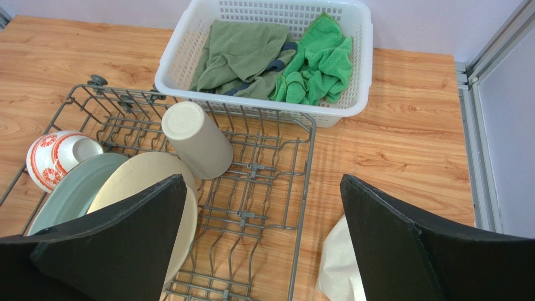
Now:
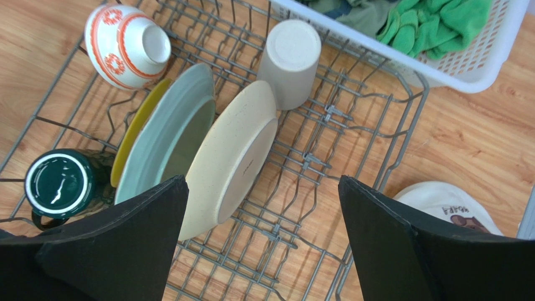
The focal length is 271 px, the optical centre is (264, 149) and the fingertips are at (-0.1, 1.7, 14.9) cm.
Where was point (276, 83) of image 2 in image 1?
[184, 154]
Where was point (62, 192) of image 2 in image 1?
out of view
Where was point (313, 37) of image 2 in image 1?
[197, 110]
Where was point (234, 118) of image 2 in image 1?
[119, 182]
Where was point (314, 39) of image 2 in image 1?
[198, 111]
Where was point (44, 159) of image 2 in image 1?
out of view
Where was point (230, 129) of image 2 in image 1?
[115, 193]
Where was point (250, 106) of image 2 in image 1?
[137, 171]
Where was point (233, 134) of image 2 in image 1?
[119, 197]
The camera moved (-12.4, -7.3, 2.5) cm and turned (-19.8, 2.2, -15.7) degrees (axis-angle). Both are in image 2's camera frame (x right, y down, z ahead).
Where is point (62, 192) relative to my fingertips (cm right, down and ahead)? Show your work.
In image 1: out of view, so can't triangulate
Estimated depth ≈ 29.4 cm
Right of the camera ≈ -22.2 cm
Down from the camera ≈ 4.7 cm
From the fingertips = (right, down, depth) - fingertips = (-22.2, 4.7, 29.4) - (-0.1, 1.7, 14.9) = (-22.1, 3.0, 14.5) cm
Between the fingers? no
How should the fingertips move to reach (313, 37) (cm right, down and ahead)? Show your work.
In image 1: (197, 110)
Lens distortion: small
Without the rotation = (197, 110) rotated by (19.8, -2.2, 15.7) degrees = (205, -17)
Disparity in x = 205 - 313 = -108 px
Pixels from centre = 205 - 264 = -59 px
Depth = (focal length · move right - pixels from centre · move ahead) / disparity = (271 · (-12.4) - (-59) · 2.5) / (-108) = (-3360.4 - (-147.5)) / (-108) = -3212.9 / (-108) = 29.7 cm
Right of the camera ≈ 5.5 cm
Down from the camera ≈ -12.4 cm
From the fingertips = (right, down, depth) - fingertips = (5.5, -12.4, 29.7) - (-0.1, 1.7, 14.9) = (5.6, -14.1, 14.8) cm
Between the fingers? no
